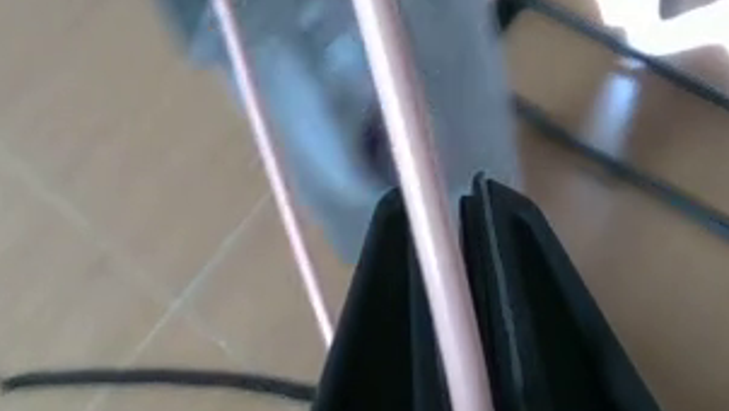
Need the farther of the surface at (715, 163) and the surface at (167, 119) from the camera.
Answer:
The surface at (167, 119)
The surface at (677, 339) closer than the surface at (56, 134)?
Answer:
Yes
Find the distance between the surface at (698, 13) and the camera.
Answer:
1.081 m
